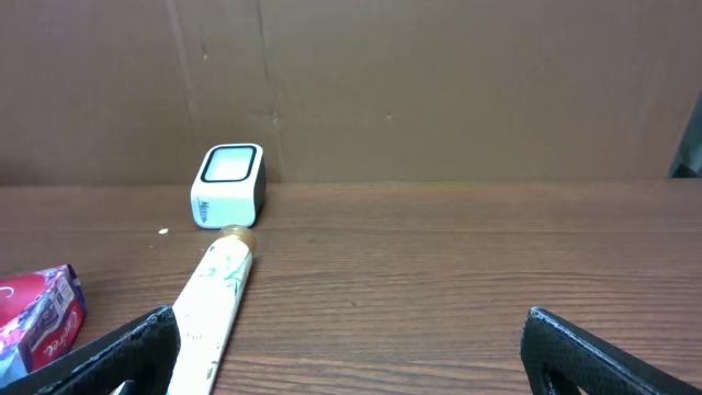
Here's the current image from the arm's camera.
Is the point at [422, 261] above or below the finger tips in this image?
above
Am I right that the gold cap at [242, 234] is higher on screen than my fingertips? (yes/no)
yes
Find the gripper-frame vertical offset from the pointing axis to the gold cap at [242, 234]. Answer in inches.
5.7 in down
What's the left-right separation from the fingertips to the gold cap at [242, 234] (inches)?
5.0 in left
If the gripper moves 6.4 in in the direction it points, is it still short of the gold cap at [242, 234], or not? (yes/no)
yes
